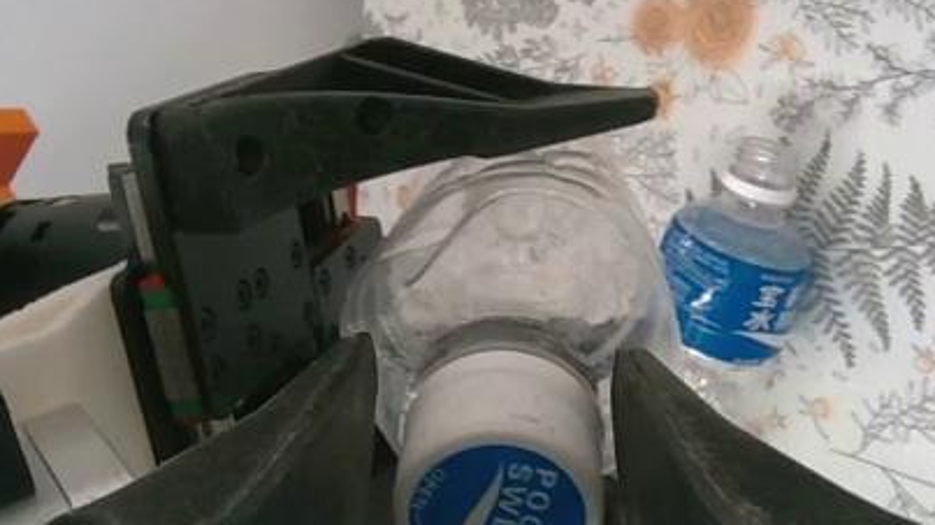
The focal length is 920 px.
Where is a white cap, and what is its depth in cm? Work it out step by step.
Pixel: (502, 433)
Endpoints: (397, 476), (599, 476)
Size in pixels = 599 − 397 = 202 px
Real size ≈ 2.7 cm
Depth = focal length × real size / size in pixels = 920 × 2.7 / 202 = 12.3 cm
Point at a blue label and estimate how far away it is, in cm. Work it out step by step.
Pixel: (495, 514)
Endpoints: (409, 519), (585, 519)
Size in pixels = 585 − 409 = 176 px
Real size ≈ 2.4 cm
Depth = focal length × real size / size in pixels = 920 × 2.4 / 176 = 12.5 cm
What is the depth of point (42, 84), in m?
0.66
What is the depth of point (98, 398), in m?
0.16
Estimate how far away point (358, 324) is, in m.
0.17
